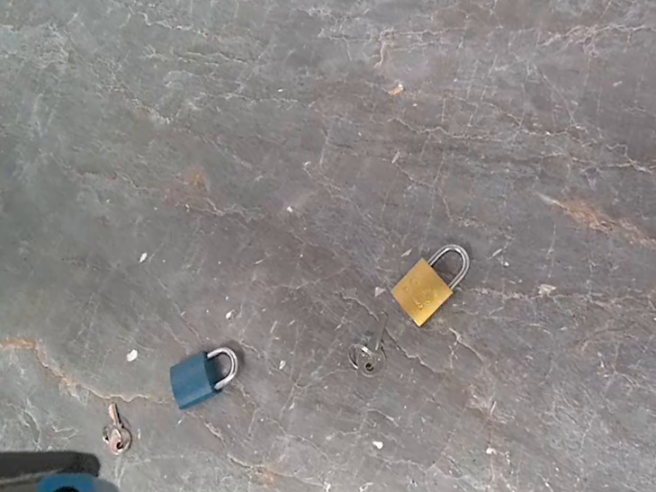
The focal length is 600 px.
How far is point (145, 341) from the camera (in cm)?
37.7
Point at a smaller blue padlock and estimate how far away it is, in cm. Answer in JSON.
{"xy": [196, 380], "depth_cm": 34.5}
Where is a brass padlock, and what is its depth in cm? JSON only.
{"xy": [424, 290], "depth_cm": 31.0}
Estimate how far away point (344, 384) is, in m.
0.33
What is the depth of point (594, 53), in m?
0.32
